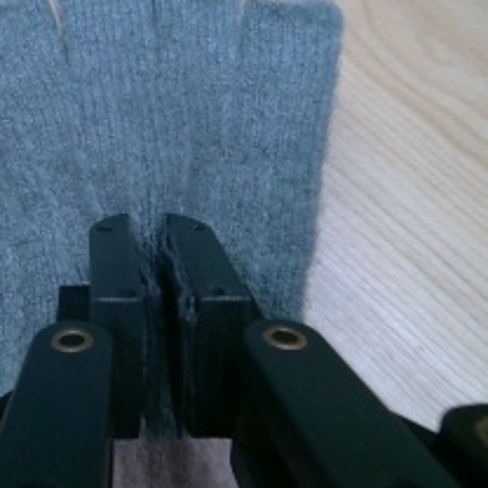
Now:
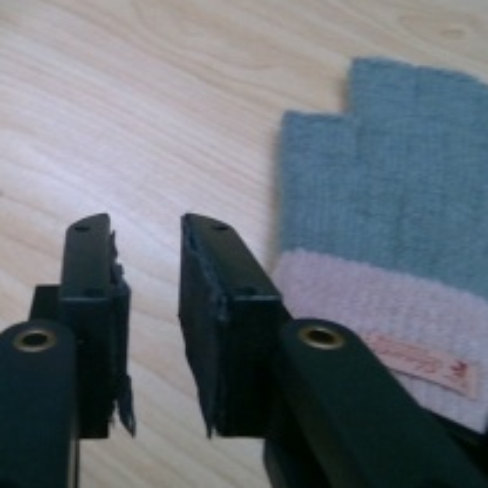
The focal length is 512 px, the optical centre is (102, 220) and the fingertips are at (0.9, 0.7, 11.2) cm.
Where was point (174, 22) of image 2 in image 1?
[417, 36]
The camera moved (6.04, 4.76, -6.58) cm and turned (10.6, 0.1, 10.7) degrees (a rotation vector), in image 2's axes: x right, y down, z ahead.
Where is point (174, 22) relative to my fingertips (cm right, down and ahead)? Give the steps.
In image 1: (417, 36)
Lens distortion: small
Without the rotation = (417, 36) rotated by (-10.6, -0.1, -10.7) degrees = (369, 86)
Parallax in x = 369 - 174 = 195 px
Pixels from centre = 369 - 102 = 267 px
Depth = (focal length * move right - pixels from centre * move ahead) / parallax = (512 * 6.04 - 267 * (-6.58)) / 195 = (3092.48 - (-1756.86)) / 195 = 4849.34 / 195 = 24.9 cm
Right of the camera = (x - centre x) * depth / focal length = (174 - 102) * 24.9 / 512 = 3.5 cm
Down from the camera = (y - centre y) * depth / focal length = (22 - 220) * 24.9 / 512 = -9.6 cm
From the fingertips = (right, down, depth) - fingertips = (3.5, -9.6, 24.9) - (0.9, 0.7, 11.2) = (2.6, -10.3, 13.7) cm
Between the fingers? no
